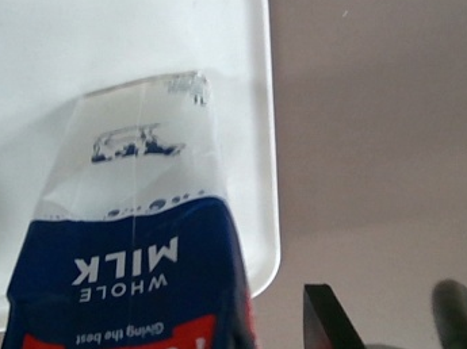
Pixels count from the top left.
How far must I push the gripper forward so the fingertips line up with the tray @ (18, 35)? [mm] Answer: 114
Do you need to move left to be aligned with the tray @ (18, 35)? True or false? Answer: true
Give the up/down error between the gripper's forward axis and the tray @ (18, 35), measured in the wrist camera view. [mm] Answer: up 82
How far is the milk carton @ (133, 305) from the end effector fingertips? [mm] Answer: 30
